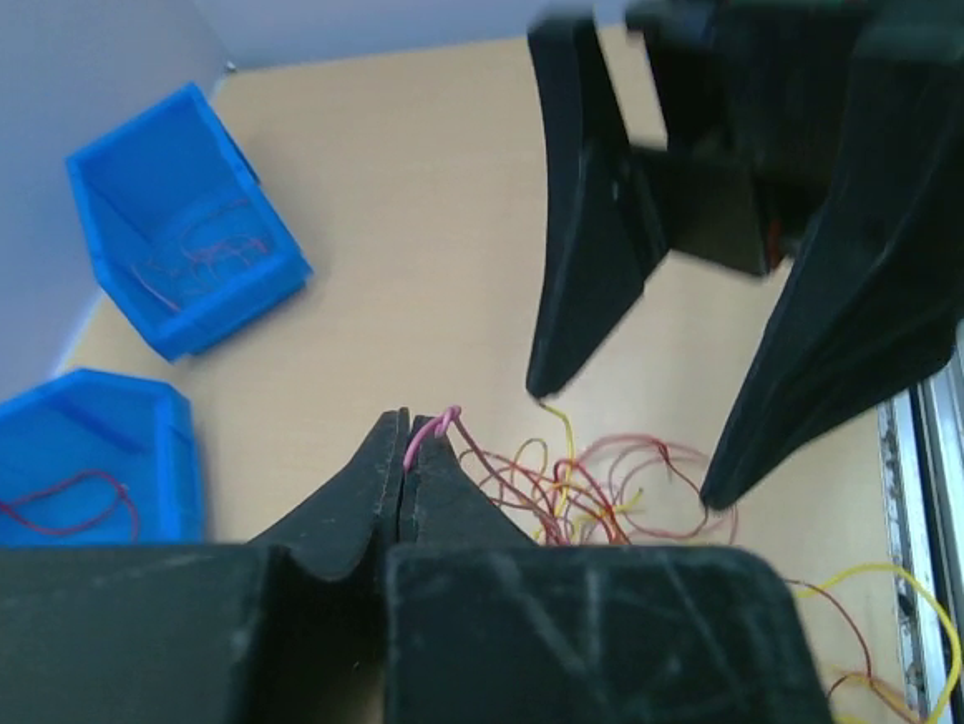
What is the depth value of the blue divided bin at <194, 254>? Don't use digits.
Sixty-seven centimetres

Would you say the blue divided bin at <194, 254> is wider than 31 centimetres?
No

